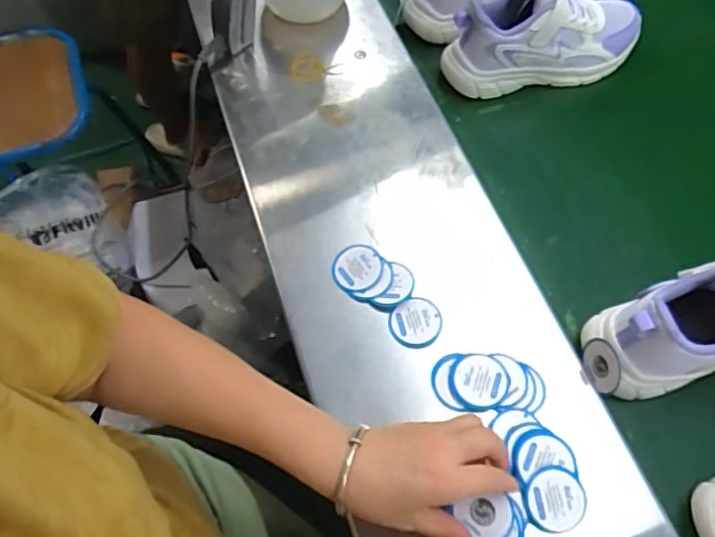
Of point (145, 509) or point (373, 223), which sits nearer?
point (145, 509)

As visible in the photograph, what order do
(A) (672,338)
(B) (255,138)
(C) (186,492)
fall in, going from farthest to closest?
(B) (255,138) → (C) (186,492) → (A) (672,338)

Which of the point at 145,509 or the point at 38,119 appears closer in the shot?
the point at 145,509

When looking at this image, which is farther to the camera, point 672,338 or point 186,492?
point 186,492

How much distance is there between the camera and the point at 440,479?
0.38 meters

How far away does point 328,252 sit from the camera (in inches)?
21.79

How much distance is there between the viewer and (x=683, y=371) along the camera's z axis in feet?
1.54

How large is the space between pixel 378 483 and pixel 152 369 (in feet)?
0.58

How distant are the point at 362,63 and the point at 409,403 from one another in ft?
1.39

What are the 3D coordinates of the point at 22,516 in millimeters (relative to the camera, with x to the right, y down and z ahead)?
(-151, 112, 253)

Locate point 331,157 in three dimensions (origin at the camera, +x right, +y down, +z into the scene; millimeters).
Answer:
(-29, -123, 622)

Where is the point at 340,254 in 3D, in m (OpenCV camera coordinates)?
(-0.017, -0.014, 0.546)

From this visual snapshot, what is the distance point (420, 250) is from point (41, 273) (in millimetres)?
342

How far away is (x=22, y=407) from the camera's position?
271 millimetres

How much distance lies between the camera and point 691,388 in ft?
1.68

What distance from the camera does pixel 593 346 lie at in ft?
1.62

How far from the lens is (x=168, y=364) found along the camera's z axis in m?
0.40

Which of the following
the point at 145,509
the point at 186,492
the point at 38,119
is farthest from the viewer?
the point at 38,119

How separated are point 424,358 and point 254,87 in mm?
423

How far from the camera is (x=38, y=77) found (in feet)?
3.20

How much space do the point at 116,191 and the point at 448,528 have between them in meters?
0.82

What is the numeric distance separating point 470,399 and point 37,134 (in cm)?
84.6

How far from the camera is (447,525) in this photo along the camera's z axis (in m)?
0.40
